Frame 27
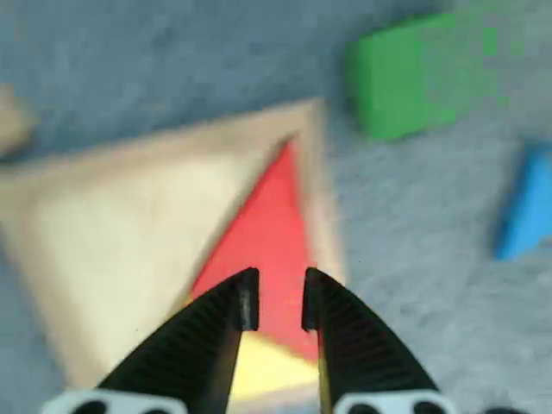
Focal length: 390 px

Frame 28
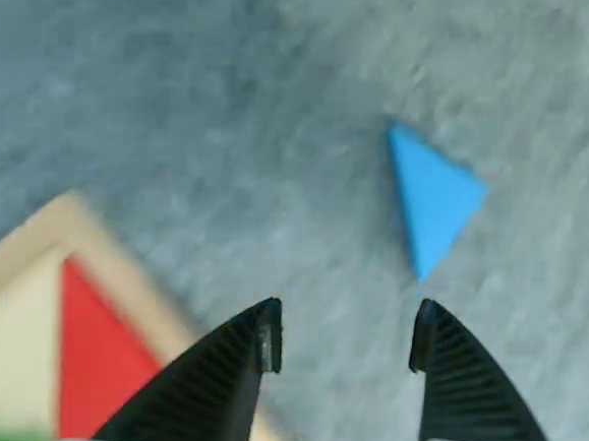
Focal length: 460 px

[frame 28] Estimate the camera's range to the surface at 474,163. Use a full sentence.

The surface at 474,163 lies at roughly 14.2 cm from the camera.

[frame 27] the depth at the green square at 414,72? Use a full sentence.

The z-distance from the camera to the green square at 414,72 is 13.3 cm.

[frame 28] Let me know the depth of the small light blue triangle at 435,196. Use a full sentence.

Measured from the camera, the small light blue triangle at 435,196 is 13.7 cm away.

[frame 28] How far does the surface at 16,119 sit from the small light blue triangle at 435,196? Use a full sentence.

A straight line from the small light blue triangle at 435,196 to the surface at 16,119 would be 12.7 cm long.

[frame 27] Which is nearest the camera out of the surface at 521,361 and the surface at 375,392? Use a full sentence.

The surface at 521,361 and the surface at 375,392 differ in depth, and the closer of them is the surface at 375,392.

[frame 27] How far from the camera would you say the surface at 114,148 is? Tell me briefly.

The depth of the surface at 114,148 is 13.9 cm.

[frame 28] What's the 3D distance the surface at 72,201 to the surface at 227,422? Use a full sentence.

The real-world distance between the surface at 72,201 and the surface at 227,422 is approximately 8.5 cm.

